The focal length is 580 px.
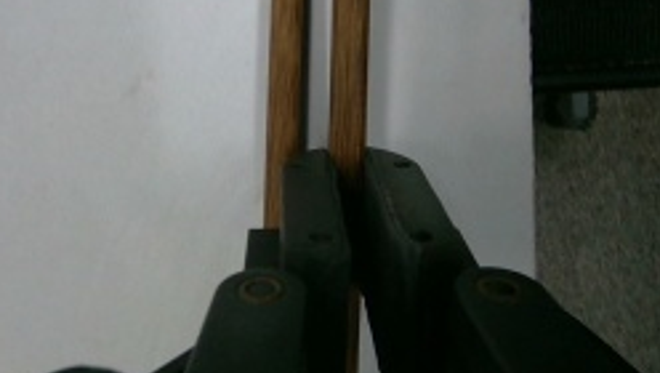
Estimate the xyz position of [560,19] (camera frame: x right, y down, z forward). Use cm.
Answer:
(8.2, -5.9, 20.7)

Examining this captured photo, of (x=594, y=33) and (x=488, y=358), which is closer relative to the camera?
(x=488, y=358)

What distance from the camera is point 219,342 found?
0.06 meters

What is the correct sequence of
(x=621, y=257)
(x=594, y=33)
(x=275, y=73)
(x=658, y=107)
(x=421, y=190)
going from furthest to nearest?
1. (x=621, y=257)
2. (x=658, y=107)
3. (x=594, y=33)
4. (x=275, y=73)
5. (x=421, y=190)

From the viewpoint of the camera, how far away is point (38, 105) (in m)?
0.11

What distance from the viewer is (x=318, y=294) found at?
7.6cm

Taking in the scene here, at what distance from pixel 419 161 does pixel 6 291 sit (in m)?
0.09

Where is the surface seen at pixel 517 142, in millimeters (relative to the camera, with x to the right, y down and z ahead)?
(37, -9, 116)

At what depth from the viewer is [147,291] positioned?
121 mm

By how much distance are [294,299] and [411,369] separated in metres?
0.02

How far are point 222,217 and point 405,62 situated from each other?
4.8 centimetres

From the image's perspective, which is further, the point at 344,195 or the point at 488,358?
the point at 344,195

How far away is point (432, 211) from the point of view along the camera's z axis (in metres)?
0.08

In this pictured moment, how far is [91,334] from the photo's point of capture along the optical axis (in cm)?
12.3

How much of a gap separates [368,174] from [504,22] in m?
0.04

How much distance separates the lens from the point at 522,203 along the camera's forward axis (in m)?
0.12

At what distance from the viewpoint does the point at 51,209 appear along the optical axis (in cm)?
11.6

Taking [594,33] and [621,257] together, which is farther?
[621,257]

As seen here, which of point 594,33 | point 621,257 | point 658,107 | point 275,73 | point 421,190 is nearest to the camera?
point 421,190

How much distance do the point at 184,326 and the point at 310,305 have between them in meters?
0.06

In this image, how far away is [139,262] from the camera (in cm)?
12.0

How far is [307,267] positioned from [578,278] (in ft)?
2.78

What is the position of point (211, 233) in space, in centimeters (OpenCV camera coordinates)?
(-2.4, 0.9, 11.8)
